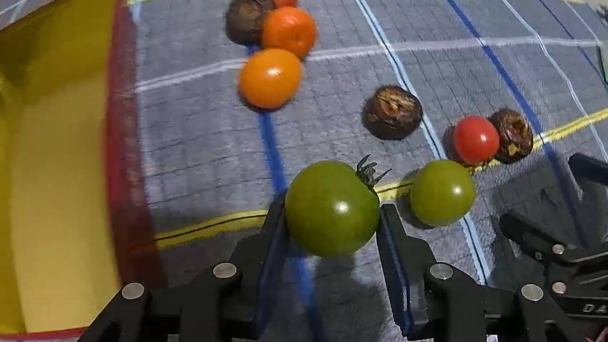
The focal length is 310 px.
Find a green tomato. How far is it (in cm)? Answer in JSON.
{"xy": [331, 208], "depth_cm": 10.4}
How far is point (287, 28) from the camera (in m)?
0.19
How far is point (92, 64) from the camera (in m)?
0.19
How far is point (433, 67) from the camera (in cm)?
23.4
